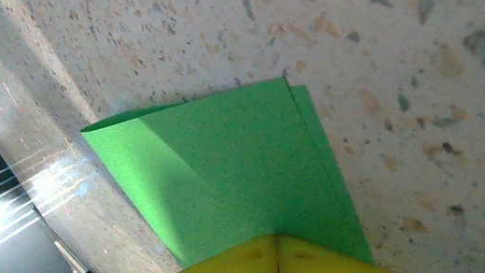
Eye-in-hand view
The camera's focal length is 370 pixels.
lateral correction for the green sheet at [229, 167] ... left
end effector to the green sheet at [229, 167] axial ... 1.2 cm
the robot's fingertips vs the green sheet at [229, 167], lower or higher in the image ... lower
